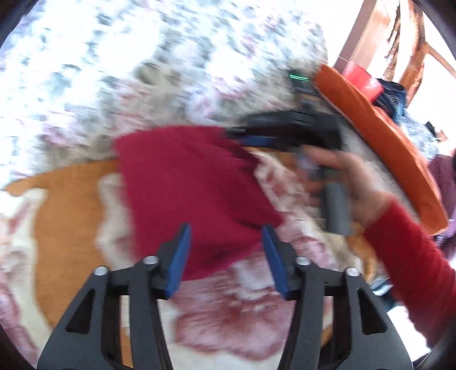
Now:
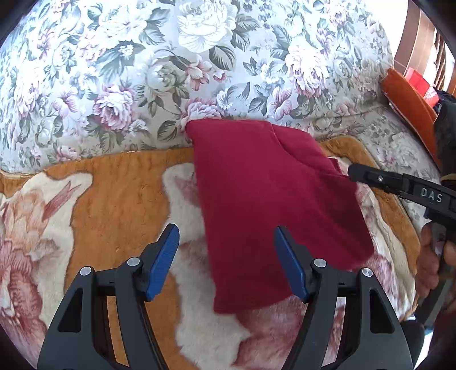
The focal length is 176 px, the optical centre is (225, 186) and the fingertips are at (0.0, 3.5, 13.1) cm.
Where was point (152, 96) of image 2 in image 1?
[89, 114]
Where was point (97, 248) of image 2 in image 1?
[54, 254]
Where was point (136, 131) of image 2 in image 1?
[77, 146]
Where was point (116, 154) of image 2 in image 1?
[60, 169]
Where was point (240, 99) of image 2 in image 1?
[164, 110]
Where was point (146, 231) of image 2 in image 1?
[89, 234]
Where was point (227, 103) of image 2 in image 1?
[151, 115]
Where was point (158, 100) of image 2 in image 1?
[94, 118]
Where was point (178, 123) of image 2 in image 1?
[111, 137]
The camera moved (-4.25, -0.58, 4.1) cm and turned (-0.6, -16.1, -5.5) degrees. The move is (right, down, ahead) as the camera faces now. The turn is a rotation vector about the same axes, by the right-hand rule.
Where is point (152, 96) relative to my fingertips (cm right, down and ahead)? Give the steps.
In image 1: (89, 114)
Lens distortion: too large to triangulate
Estimated depth ≈ 23.6 cm
Right of the camera ≈ -11.6 cm
Down from the camera ≈ -14.4 cm
Offset = (right, down, depth) − fingertips = (-11.6, -14.4, 23.6) − (0.0, 3.5, 13.1) = (-11.6, -17.9, 10.5) cm
If I closed now, would that point be between the fingertips? no
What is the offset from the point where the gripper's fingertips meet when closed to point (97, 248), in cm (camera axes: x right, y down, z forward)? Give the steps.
In image 1: (54, 254)
Lens distortion: too large to triangulate
Estimated depth ≈ 16.3 cm
Right of the camera ≈ -15.7 cm
Down from the camera ≈ 7.7 cm
Offset = (right, down, depth) − fingertips = (-15.7, 7.7, 16.3) − (0.0, 3.5, 13.1) = (-15.7, 4.2, 3.2) cm
If I closed now, would that point be between the fingertips? no
